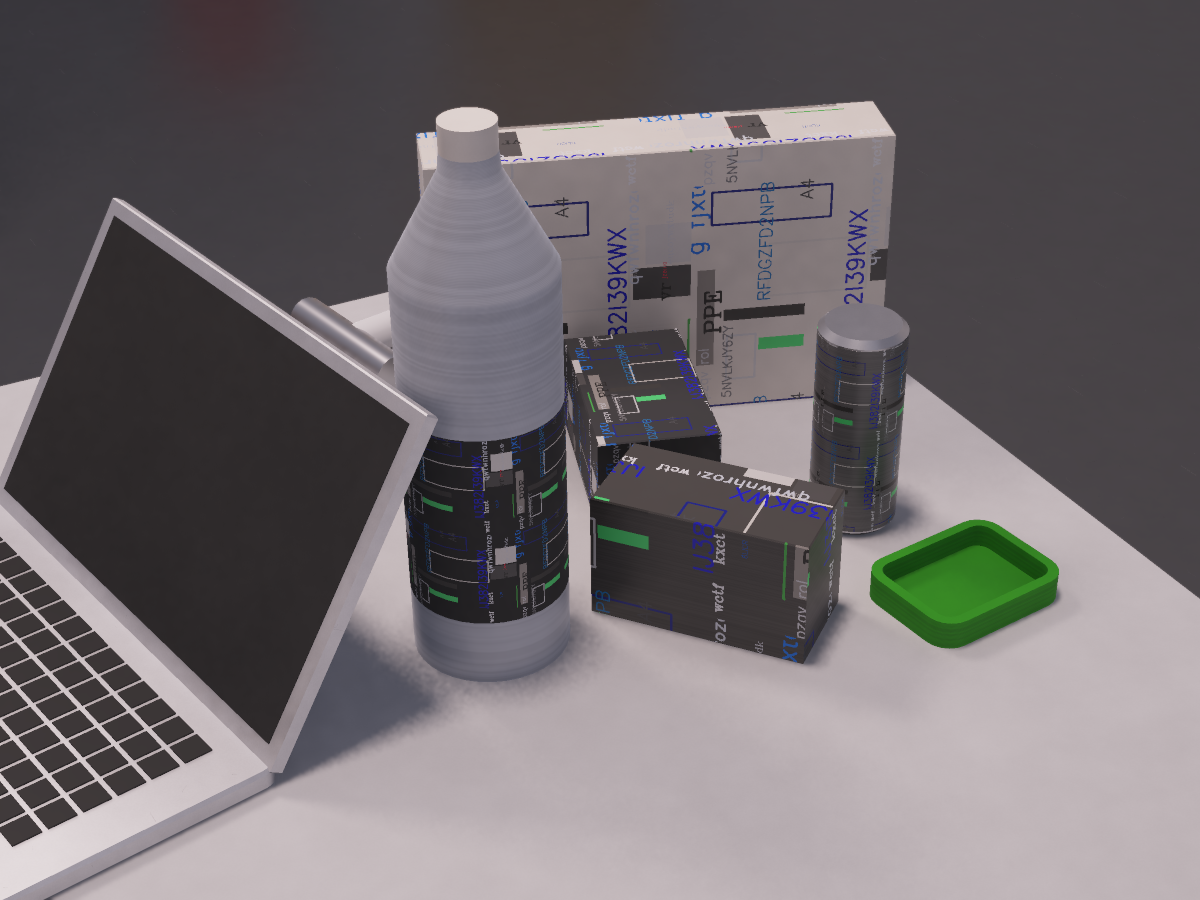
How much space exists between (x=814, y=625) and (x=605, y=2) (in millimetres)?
3015

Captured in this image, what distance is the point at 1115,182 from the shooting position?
3.26 m

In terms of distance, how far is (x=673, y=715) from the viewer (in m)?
1.09

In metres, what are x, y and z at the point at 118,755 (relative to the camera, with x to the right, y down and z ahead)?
(-0.247, 0.157, 1.047)

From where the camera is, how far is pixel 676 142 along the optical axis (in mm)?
1263

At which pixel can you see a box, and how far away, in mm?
[716, 551], 1108 mm

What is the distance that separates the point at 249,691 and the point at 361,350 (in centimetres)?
37.4

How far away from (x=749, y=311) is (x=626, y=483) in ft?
0.75

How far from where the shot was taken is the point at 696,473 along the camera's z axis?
1.15 metres

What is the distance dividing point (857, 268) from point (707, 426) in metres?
0.18

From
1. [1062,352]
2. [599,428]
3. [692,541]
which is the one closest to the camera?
[692,541]

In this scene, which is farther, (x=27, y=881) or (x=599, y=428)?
(x=599, y=428)

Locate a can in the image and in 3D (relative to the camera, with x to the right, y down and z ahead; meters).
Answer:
[860, 410], at (0.150, -0.023, 1.177)

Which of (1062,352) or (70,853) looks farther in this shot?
(1062,352)

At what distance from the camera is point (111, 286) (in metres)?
1.21

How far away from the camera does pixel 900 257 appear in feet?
10.00

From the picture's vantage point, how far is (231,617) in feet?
3.54

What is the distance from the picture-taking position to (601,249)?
1.28m

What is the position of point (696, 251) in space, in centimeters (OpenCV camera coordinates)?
(6.1, -12.6, 129.3)
